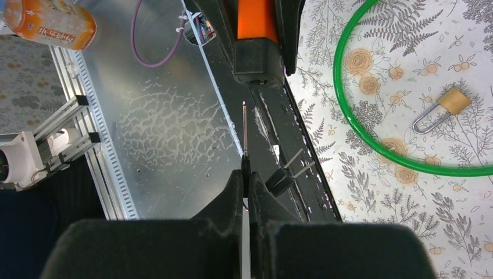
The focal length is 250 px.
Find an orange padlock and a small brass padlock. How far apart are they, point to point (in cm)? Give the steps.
Orange padlock: pixel (257, 17), depth ≈ 11.3 cm
Small brass padlock: pixel (442, 108), depth ≈ 35.1 cm
Difference in the image plane ≈ 27.0 cm
Depth difference = 35.1 - 11.3 = 23.8 cm
Distance = √(difference in the image plane² + depth difference²) = √(27.0² + 23.8²) = 36.0 cm
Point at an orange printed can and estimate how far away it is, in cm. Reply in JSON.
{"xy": [49, 22], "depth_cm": 53.2}
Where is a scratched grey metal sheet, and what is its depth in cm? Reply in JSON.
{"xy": [163, 133], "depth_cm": 56.8}
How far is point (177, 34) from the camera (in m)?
0.526
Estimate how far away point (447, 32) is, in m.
0.341
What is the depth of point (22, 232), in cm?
71.6
